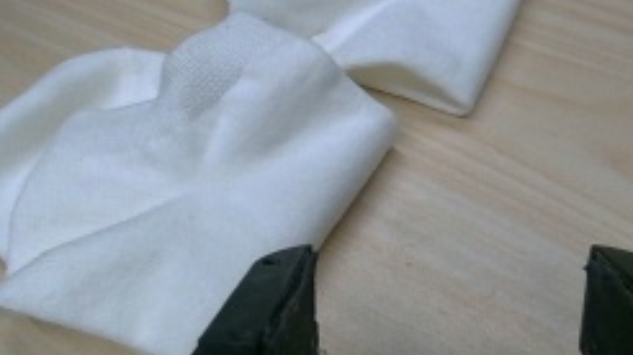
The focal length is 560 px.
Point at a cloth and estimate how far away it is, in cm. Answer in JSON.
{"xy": [160, 168], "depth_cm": 13.3}
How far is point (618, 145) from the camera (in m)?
0.151
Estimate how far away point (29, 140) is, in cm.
15.1
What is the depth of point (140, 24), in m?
0.186
